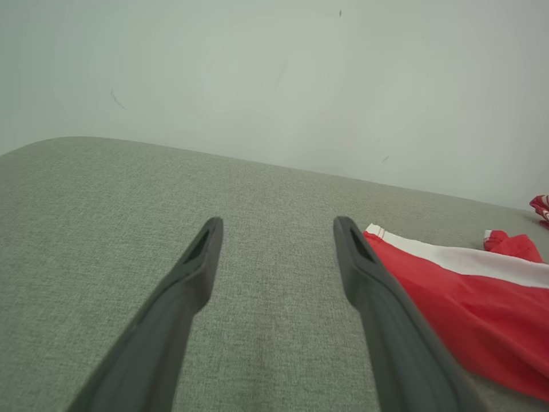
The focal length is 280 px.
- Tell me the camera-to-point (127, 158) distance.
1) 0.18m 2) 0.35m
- 2) 0.35m
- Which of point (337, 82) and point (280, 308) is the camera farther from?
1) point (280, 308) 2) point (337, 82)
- 2) point (337, 82)
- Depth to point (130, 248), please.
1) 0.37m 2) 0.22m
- 2) 0.22m
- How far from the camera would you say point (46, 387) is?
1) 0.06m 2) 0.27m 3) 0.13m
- 3) 0.13m
